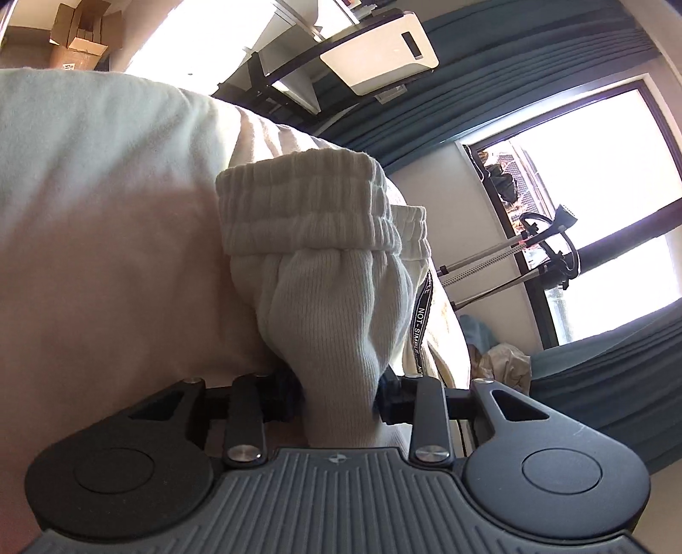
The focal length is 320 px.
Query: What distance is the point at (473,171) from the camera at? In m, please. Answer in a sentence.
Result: I'd estimate 1.445 meters.
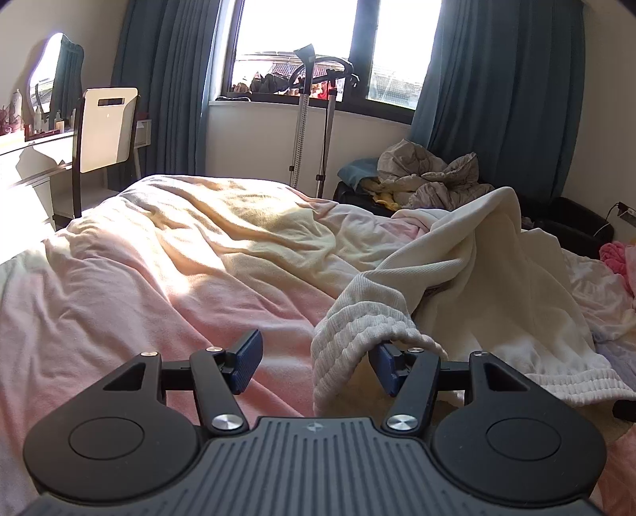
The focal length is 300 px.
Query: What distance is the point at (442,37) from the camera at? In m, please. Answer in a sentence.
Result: I'd estimate 1.181 meters.
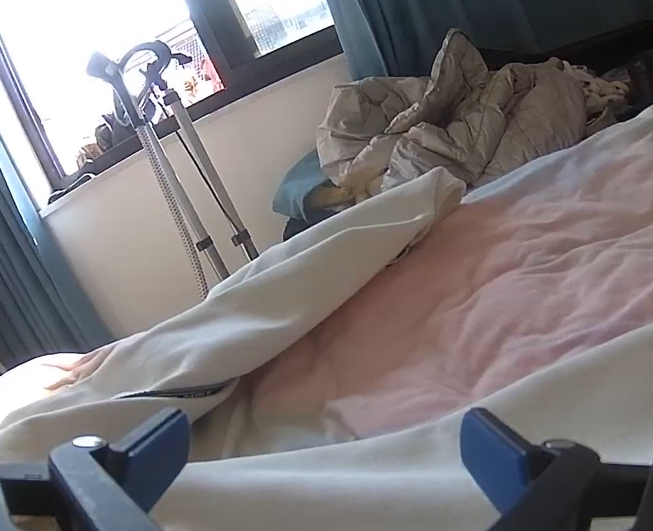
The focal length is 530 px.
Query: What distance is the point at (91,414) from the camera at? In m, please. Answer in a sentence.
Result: I'd estimate 0.311 meters.
